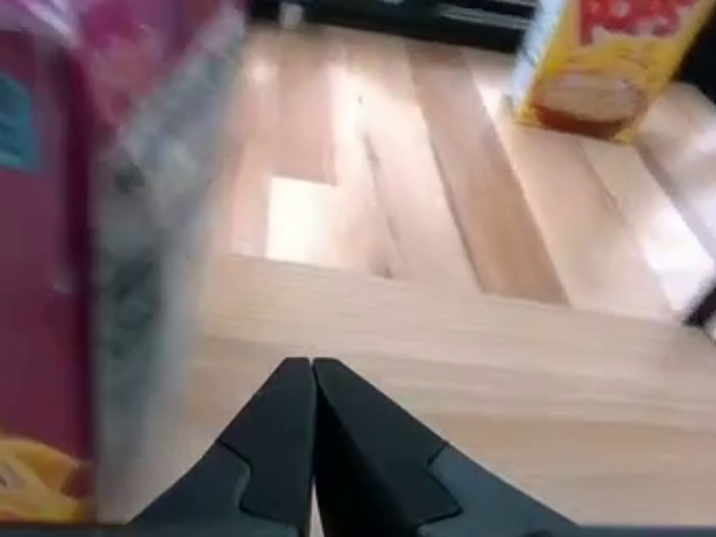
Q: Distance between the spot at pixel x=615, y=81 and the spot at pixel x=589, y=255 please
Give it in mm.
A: 129 mm
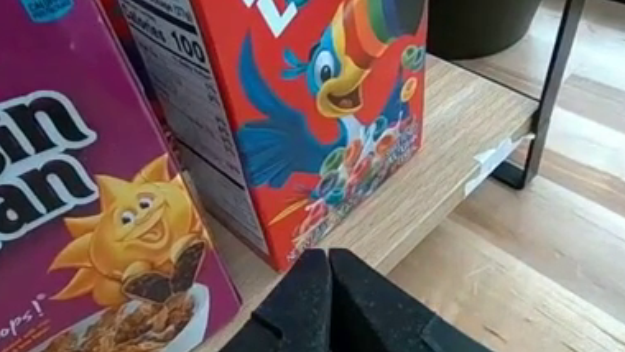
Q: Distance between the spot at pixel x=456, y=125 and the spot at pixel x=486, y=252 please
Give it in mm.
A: 55 mm
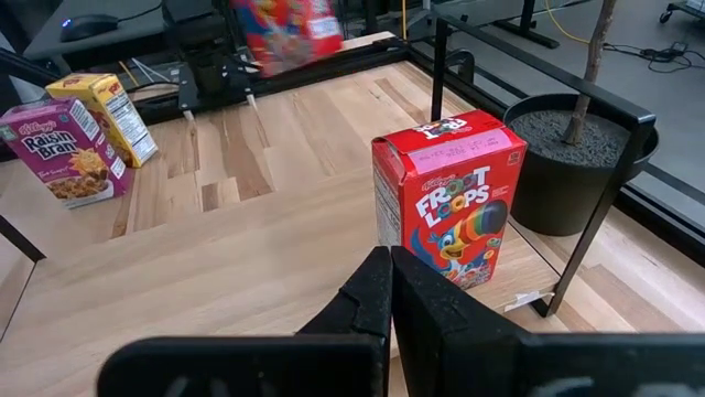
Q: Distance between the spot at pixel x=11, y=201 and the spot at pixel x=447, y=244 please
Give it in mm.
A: 582 mm
